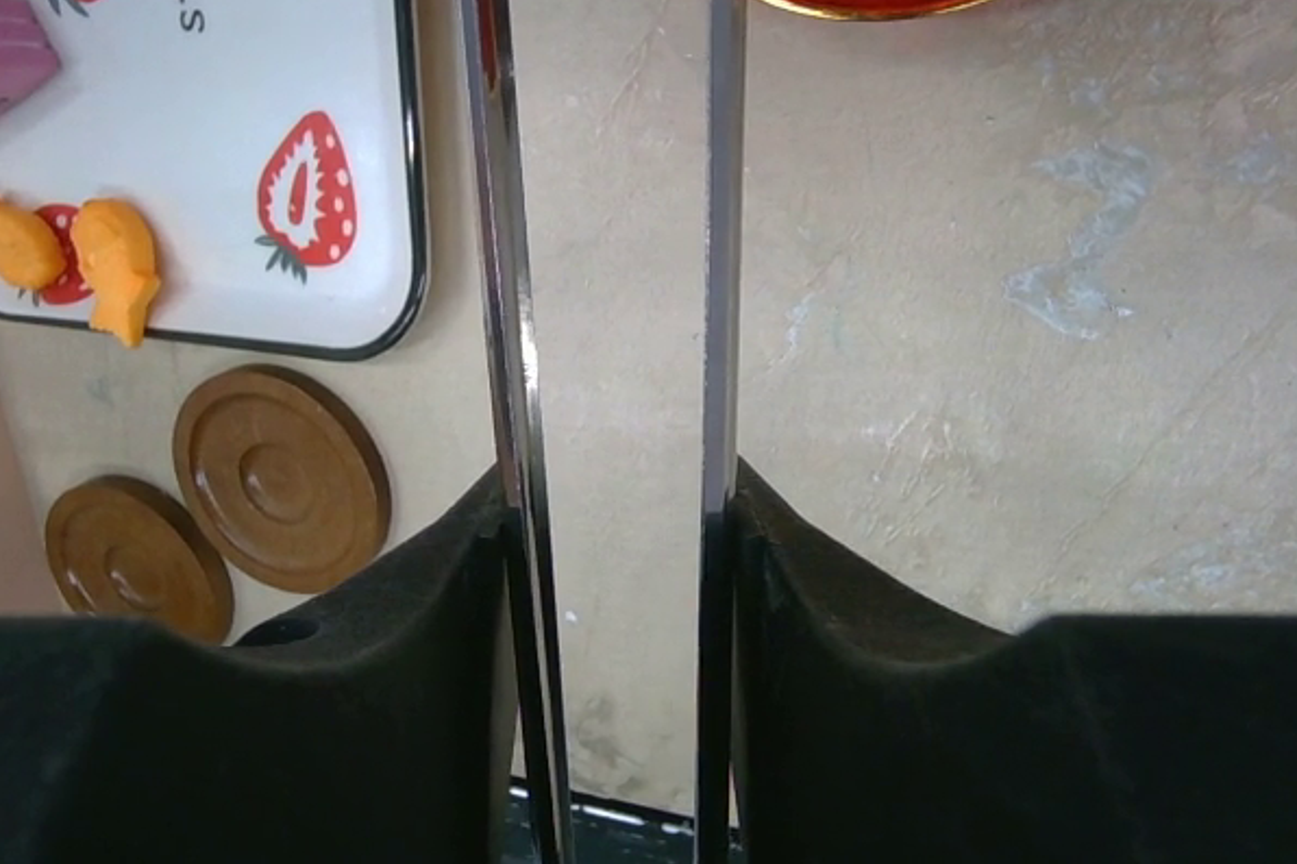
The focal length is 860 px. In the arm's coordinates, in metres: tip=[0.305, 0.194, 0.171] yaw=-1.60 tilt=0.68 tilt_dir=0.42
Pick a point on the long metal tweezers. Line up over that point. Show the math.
Long metal tweezers: at (514, 442)
Where the gripper would land: (777, 299)
Offset right in the image ~ -0.003 m
Offset up in the image ~ 0.018 m, ignoring height (the point only appears below the landing spot because of the viewpoint)
Image right, in the arm's axes = (cos(yaw), sin(yaw)) = (cos(-1.60), sin(-1.60)) = (-0.029, -1.000)
Image up, in the arm's axes = (-sin(yaw), cos(yaw)) = (1.000, -0.029)
Move = offset right * image right + offset up * image up = -0.003 * (-0.029, -1.000) + 0.018 * (1.000, -0.029) = (0.018, 0.002) m
New position = tip + move = (0.305, 0.194) + (0.018, 0.002) = (0.323, 0.196) m
Distance to move = sqrt(0.018**2 + 0.002**2) = 0.018 m
Lined up before moving (within 0.02 m)? 0.018 < 0.02, so yes
